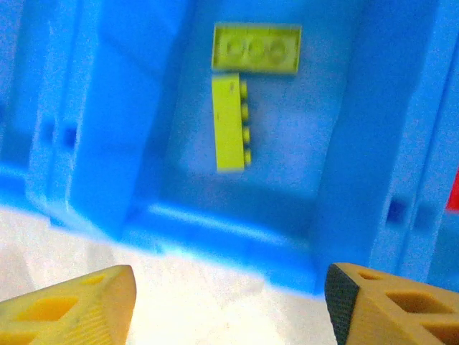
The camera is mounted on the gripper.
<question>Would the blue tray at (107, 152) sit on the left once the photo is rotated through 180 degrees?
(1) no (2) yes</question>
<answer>1</answer>
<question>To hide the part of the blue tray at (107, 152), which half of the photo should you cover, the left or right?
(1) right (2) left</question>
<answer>2</answer>
